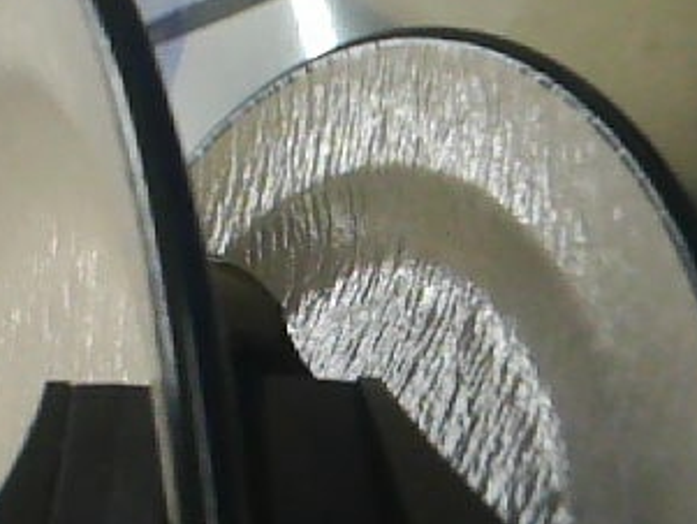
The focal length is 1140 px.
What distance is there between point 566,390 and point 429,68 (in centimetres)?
7.8

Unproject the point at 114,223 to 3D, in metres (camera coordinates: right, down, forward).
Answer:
(-0.034, -0.005, 0.163)

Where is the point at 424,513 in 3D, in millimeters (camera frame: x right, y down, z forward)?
(6, 19, 92)

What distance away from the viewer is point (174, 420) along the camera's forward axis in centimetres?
8.9

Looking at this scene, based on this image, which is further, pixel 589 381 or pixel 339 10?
pixel 339 10

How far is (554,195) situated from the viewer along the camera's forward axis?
247mm

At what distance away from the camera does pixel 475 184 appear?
0.268 meters

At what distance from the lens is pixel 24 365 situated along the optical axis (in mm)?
192

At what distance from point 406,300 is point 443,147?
0.133ft

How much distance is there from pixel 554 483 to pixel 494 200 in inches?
2.41

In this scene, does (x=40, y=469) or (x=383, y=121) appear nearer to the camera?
(x=40, y=469)

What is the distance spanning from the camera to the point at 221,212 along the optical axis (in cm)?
29.9

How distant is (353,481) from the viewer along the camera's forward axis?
9.9 cm

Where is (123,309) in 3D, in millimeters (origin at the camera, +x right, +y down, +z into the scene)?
(-31, 7, 160)

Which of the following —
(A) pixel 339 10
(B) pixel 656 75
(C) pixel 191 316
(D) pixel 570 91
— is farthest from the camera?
(A) pixel 339 10

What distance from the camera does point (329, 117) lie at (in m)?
0.296

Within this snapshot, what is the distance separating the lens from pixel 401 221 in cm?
28.7

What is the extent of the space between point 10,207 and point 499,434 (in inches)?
4.88

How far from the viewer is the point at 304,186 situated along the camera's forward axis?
293mm

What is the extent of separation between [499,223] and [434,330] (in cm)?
3.3

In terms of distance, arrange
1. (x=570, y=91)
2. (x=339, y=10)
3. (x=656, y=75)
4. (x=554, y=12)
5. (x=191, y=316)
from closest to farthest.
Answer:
(x=191, y=316), (x=570, y=91), (x=656, y=75), (x=554, y=12), (x=339, y=10)

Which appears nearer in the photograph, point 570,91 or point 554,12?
point 570,91

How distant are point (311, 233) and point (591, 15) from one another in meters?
0.087
